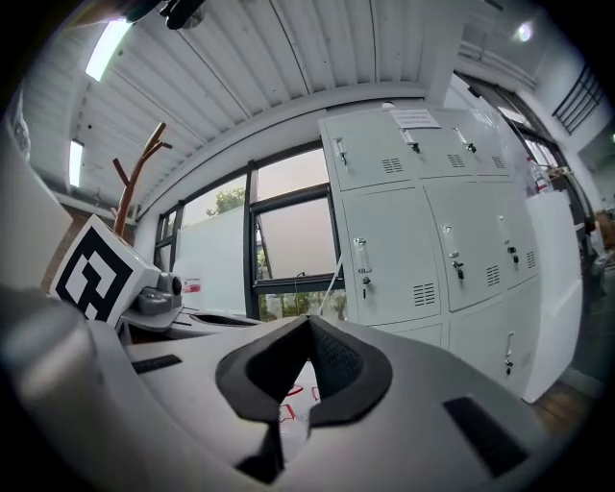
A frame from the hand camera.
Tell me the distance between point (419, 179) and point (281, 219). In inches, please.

~49.3 inches.

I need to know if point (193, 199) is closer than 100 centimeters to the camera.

No.

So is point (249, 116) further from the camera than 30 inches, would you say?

Yes.

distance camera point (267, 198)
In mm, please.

~1452 millimeters.

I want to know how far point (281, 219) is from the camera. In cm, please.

~146.3 centimeters.

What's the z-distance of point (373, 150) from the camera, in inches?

~19.2 inches.

